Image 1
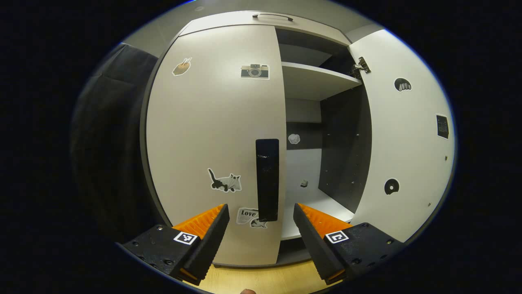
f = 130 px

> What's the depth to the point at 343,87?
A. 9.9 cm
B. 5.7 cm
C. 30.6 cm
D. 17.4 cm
C
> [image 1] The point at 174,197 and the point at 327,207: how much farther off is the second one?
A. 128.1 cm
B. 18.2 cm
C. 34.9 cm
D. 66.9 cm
B
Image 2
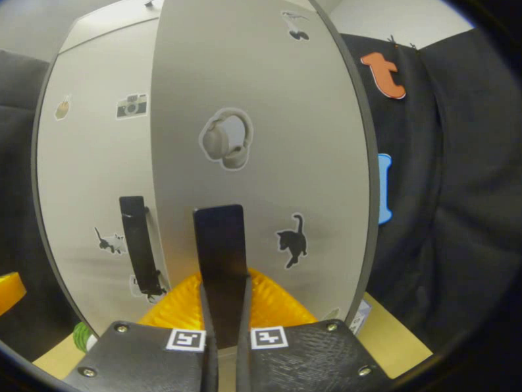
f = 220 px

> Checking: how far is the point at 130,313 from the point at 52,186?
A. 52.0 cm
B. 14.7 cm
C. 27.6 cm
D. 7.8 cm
C
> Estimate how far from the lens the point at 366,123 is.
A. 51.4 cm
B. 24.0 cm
B
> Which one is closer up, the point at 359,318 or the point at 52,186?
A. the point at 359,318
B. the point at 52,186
B
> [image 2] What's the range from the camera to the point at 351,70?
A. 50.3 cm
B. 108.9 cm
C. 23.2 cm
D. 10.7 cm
C
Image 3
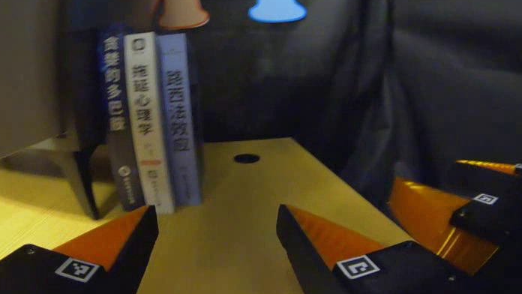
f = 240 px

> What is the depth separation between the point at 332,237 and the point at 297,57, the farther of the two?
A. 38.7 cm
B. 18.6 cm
A
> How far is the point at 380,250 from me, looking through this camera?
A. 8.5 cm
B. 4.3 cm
A
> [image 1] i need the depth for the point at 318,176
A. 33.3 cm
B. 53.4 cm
B
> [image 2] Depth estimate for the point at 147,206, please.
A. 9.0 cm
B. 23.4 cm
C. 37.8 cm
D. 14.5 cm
B
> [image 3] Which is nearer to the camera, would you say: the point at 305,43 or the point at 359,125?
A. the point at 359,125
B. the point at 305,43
B
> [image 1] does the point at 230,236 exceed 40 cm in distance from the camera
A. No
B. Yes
A
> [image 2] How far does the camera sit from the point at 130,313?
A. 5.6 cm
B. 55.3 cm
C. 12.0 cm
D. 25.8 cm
D
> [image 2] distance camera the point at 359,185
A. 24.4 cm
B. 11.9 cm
A
